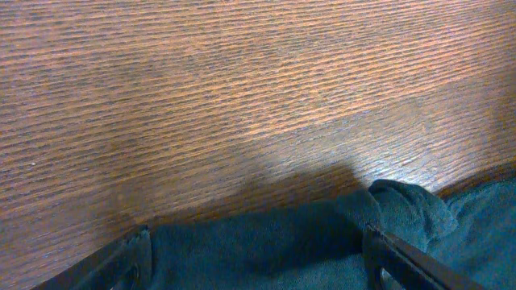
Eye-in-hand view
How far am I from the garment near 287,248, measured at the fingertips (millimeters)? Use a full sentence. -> The Euclidean distance from the gripper fingertips to the garment near 287,248 is 15 millimeters.
